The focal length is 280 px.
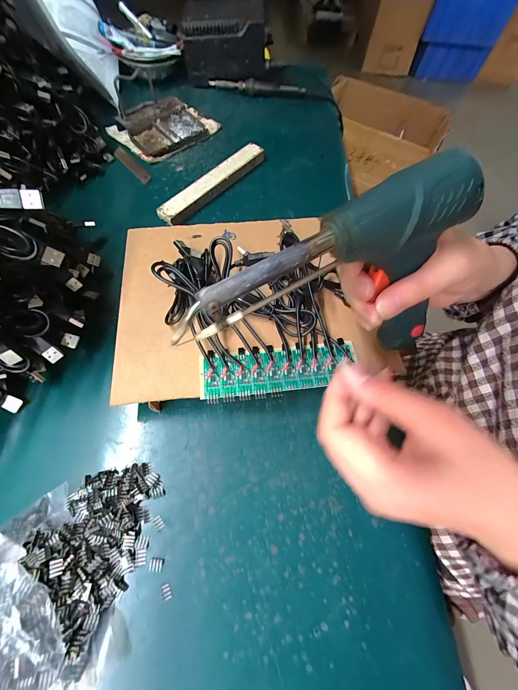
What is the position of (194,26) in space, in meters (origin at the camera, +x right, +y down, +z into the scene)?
(-0.111, -0.547, 0.476)

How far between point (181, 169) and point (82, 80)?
270 mm

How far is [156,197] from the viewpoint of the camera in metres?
0.40

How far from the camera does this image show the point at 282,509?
0.23m

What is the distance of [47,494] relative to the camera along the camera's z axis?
0.729ft

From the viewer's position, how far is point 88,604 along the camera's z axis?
7.46 inches

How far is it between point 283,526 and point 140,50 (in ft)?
2.51

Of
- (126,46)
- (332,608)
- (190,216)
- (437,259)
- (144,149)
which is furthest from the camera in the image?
(126,46)

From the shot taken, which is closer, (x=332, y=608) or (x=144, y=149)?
(x=332, y=608)

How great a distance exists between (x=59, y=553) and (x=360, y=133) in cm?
140.6

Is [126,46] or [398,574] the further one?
[126,46]

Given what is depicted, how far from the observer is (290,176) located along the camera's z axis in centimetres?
43.5

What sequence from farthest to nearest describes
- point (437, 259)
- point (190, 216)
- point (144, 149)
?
point (144, 149), point (190, 216), point (437, 259)

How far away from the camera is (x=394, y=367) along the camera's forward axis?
0.831 feet

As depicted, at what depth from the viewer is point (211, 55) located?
1.645 feet

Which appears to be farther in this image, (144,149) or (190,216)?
(144,149)

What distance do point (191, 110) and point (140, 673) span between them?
2.273ft

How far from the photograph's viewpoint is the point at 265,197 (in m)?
0.41

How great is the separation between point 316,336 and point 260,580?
19.9 cm

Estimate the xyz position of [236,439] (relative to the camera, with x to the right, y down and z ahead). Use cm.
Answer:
(-2.1, 8.6, 25.2)

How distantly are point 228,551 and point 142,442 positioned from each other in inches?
4.50

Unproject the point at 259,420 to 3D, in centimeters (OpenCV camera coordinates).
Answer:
(0.1, 7.1, 26.1)

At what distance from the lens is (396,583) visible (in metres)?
0.21
